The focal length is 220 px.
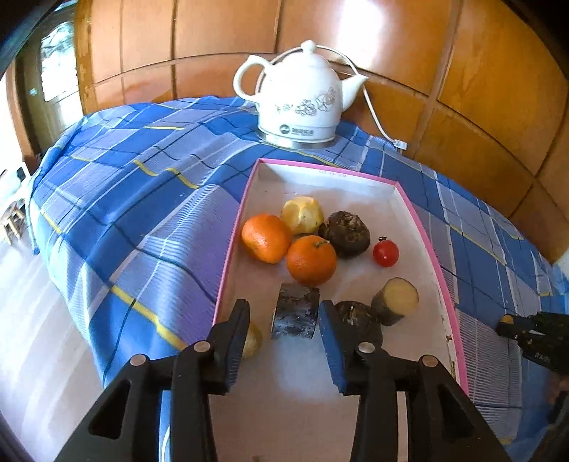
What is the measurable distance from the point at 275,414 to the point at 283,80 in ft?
1.340

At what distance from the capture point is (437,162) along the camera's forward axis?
0.413 m

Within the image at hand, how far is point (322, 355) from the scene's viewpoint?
0.143 meters

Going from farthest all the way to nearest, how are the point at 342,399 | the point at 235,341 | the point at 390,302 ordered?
1. the point at 390,302
2. the point at 342,399
3. the point at 235,341

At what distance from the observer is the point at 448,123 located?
0.334 m

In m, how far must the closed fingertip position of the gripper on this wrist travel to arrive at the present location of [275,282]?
0.048

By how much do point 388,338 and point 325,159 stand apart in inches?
10.84

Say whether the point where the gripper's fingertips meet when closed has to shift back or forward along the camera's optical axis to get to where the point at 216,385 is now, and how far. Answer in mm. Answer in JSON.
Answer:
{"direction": "back", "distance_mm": 69}

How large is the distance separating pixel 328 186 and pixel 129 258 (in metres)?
0.245

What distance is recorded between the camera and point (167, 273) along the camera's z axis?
0.153 m

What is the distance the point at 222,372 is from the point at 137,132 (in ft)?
1.819

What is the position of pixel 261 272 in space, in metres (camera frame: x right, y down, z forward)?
(-0.018, 0.021, 0.182)

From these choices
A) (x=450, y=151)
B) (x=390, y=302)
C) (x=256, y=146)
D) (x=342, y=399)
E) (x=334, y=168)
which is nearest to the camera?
(x=342, y=399)

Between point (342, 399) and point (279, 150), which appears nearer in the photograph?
point (342, 399)

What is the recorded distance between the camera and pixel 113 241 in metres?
0.169

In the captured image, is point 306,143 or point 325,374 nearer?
point 325,374

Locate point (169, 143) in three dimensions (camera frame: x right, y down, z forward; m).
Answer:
(-0.194, -0.178, 0.306)

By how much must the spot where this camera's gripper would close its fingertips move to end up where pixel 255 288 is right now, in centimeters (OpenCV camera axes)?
(-2.1, -0.2, 4.2)

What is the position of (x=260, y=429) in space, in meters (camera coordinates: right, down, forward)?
(-0.014, 0.118, 0.105)

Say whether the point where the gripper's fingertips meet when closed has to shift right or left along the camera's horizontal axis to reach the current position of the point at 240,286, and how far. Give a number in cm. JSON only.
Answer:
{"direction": "left", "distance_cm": 3.4}

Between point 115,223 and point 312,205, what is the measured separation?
0.201m

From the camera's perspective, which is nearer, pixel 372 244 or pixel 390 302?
pixel 390 302

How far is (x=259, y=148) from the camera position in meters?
0.325

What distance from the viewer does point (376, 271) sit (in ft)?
0.642

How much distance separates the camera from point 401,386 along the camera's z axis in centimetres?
6.1

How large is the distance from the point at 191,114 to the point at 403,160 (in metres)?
0.525

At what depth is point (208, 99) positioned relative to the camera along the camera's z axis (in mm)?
525
